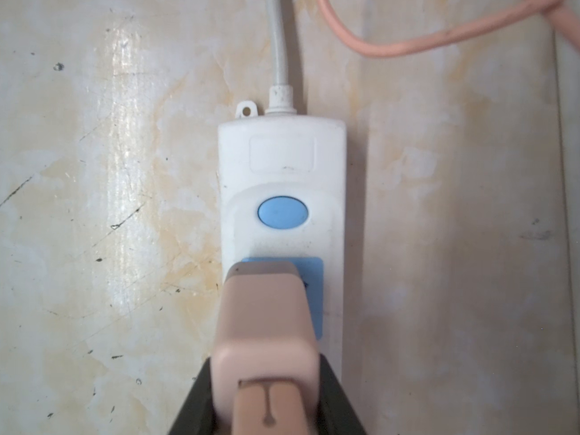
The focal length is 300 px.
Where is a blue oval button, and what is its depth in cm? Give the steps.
Location: (282, 213)
Opposite edges: (257, 212), (307, 212)
Size in the image = 307 - 257 = 50 px
Physical size ≈ 2.0 cm
Distance = focal length · physical size / size in the image = 300 · 2.0 / 50 = 12.0 cm
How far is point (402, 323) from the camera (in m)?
0.15
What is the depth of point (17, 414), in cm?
16.6
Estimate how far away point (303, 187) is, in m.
0.12
